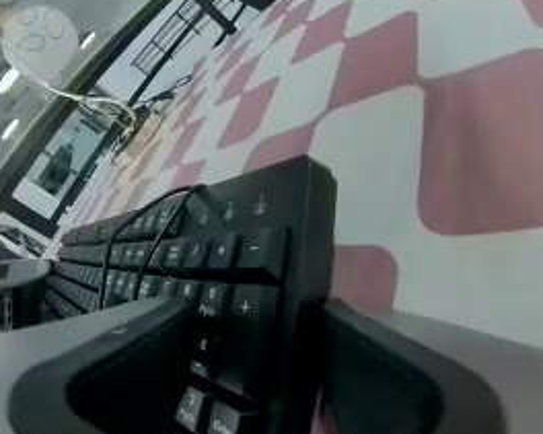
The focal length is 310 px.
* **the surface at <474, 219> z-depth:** 0.103 meters
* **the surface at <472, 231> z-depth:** 0.102 meters
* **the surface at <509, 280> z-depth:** 0.087 meters
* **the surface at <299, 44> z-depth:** 0.293 meters
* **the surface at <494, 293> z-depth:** 0.089 meters
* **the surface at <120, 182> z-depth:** 0.548 meters
